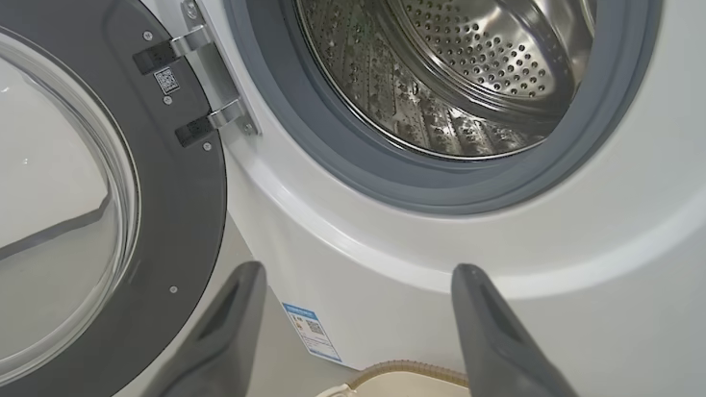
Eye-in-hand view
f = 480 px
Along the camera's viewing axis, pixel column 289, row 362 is 71.5 centimetres out.
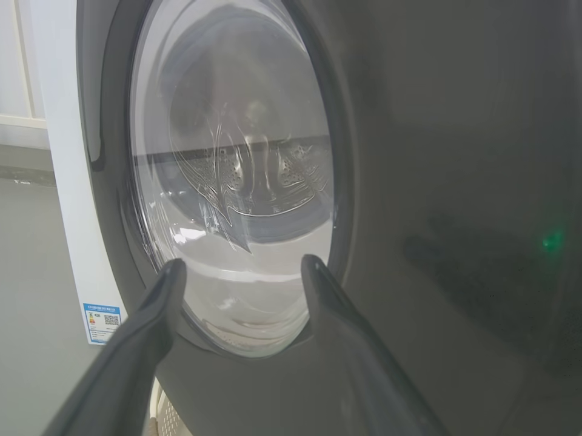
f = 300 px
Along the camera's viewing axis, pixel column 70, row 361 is 51.9 centimetres out.
